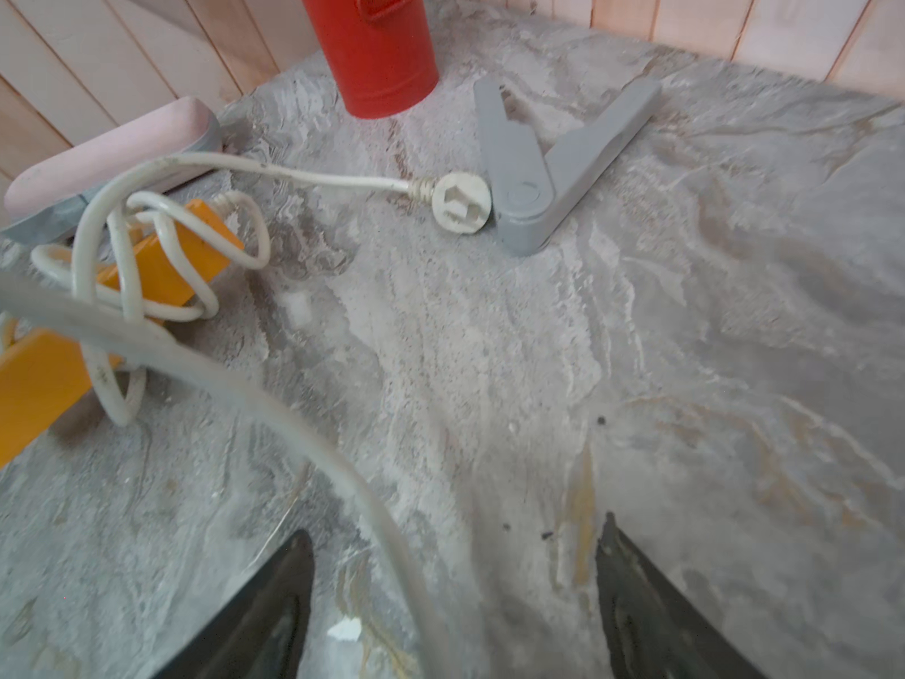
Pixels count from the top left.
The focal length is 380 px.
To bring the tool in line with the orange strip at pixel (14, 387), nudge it left.
